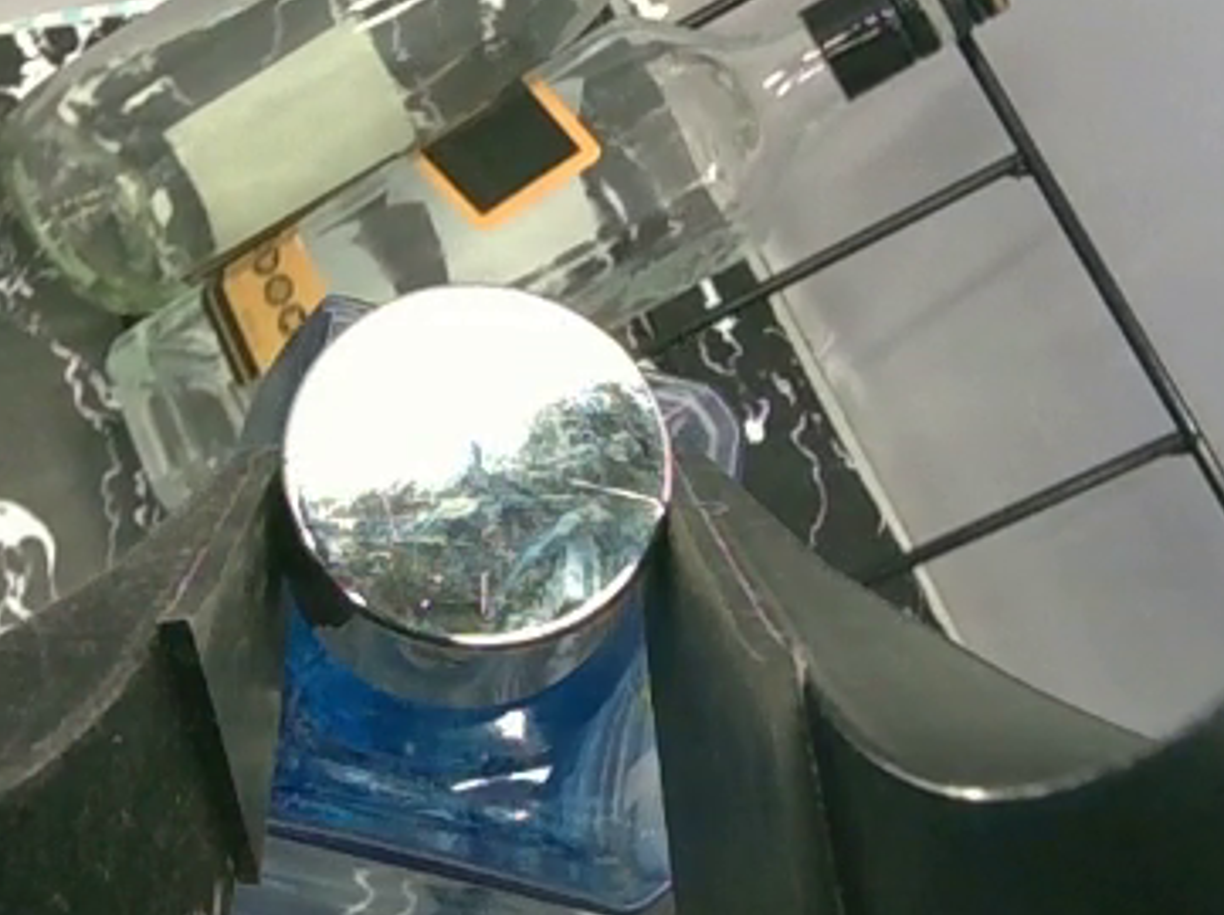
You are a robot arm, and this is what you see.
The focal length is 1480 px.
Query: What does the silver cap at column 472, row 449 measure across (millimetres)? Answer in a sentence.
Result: The width across the silver cap at column 472, row 449 works out to 32 millimetres.
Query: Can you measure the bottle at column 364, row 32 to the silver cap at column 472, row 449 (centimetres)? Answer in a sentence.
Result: The real-world distance between the bottle at column 364, row 32 and the silver cap at column 472, row 449 is approximately 35.0 centimetres.
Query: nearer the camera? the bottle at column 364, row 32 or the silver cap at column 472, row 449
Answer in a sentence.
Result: For the bottle at column 364, row 32 versus the silver cap at column 472, row 449, closer to the camera is the silver cap.
